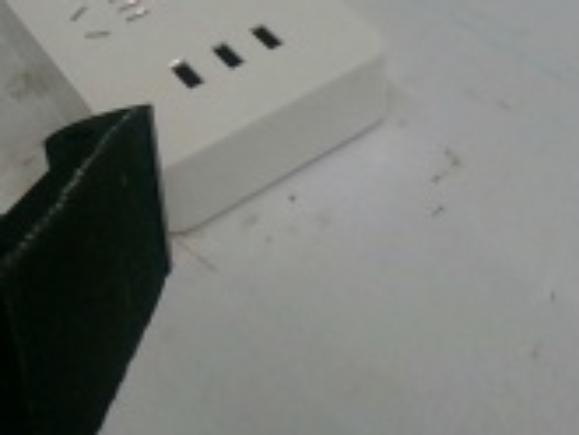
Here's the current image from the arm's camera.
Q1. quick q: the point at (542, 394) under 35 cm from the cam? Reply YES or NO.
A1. YES.

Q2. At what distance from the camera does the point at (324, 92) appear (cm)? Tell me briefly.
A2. Maybe 22 cm.

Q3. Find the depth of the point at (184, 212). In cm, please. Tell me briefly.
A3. Close to 22 cm.

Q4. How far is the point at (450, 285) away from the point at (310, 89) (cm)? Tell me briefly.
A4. 7 cm or so.

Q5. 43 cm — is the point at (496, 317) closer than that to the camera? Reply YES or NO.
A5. YES.

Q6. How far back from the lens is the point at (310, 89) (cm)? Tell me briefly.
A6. Depth: 22 cm.

